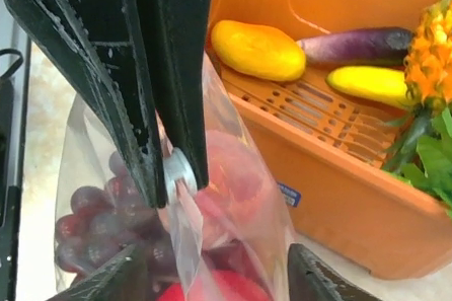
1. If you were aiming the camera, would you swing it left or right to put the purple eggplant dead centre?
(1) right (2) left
(1) right
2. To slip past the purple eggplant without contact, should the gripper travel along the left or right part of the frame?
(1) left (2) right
(1) left
